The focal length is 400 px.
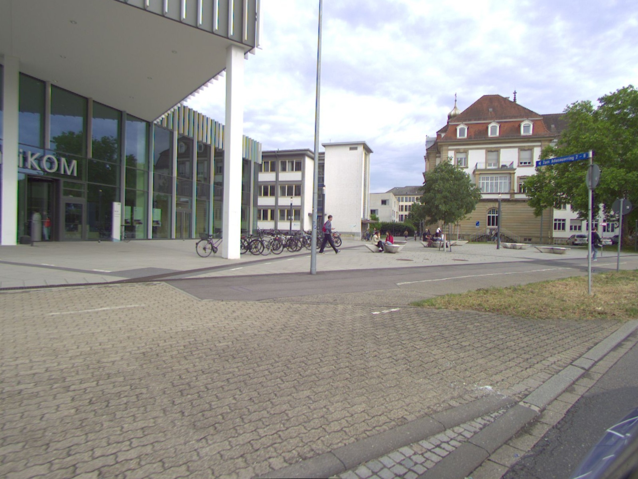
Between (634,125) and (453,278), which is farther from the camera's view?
(634,125)

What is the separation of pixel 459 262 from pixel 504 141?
49.8m

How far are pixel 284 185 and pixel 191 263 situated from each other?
4083cm

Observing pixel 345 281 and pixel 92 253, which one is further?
pixel 92 253

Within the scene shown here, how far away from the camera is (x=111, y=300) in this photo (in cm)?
661

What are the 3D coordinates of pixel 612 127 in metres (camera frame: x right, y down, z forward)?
(31.48, -11.59, 43.87)

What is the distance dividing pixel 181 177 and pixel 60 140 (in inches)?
1711

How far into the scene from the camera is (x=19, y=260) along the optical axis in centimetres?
1140

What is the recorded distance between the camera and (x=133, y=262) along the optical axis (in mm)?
12233

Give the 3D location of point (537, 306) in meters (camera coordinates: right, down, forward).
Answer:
(4.13, 1.22, 7.70)

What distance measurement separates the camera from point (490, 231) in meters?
57.6

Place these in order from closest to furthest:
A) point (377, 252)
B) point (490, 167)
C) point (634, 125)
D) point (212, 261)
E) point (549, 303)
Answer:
point (549, 303), point (212, 261), point (377, 252), point (634, 125), point (490, 167)

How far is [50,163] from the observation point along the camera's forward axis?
19877mm

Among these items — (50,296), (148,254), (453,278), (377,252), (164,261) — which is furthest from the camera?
(377,252)

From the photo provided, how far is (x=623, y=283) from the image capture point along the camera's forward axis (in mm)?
11788

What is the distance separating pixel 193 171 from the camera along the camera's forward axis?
31243 millimetres

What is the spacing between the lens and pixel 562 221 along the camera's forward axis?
71826 mm

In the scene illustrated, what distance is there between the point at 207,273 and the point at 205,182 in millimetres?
24331

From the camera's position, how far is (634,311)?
7.80 metres

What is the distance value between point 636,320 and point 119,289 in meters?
9.55

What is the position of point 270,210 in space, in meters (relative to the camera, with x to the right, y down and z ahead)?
(-6.69, -3.73, 53.73)

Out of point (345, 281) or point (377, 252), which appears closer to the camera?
point (345, 281)

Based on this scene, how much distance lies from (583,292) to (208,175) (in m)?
29.5
